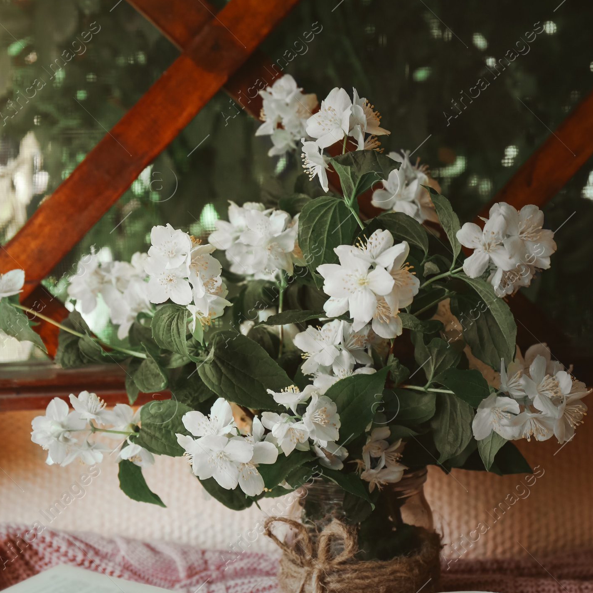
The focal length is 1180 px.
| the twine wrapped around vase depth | 895mm. |
